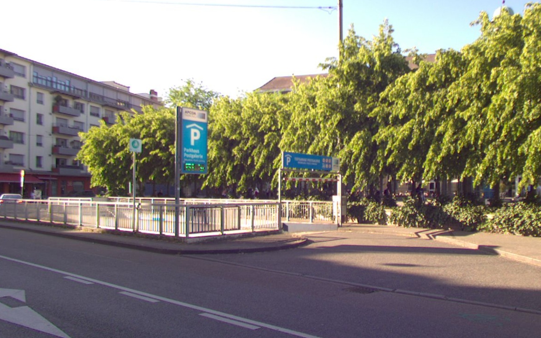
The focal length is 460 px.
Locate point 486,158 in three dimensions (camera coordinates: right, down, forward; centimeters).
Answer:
(690, -32, 1443)

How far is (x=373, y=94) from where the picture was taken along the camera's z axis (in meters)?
19.3

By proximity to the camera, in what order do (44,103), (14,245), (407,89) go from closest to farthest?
(14,245), (407,89), (44,103)

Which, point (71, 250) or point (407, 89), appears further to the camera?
point (407, 89)

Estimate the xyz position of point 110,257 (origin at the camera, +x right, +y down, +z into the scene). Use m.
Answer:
(-3.86, 2.10, 11.47)

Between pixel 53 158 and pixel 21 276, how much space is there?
63324 mm

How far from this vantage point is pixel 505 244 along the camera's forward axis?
12.2 metres

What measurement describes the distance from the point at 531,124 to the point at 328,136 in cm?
862

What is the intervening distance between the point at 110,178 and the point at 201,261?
26910 millimetres

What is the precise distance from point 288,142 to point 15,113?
5018 cm

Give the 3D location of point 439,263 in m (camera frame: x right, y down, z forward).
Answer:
(3.70, 2.01, 9.88)

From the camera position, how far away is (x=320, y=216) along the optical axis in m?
23.6

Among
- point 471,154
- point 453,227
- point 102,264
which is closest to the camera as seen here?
point 102,264

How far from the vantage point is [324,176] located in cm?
2215

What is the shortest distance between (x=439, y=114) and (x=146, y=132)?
23041mm

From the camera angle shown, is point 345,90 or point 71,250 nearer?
point 71,250

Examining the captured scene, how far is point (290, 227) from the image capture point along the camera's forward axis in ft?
68.8

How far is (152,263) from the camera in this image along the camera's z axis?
35.2 feet

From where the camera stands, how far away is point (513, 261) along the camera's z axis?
9.95 m

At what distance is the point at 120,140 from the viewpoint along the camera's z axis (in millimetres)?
35746

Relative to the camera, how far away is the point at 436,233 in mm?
15523

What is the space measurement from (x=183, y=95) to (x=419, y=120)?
38526 millimetres
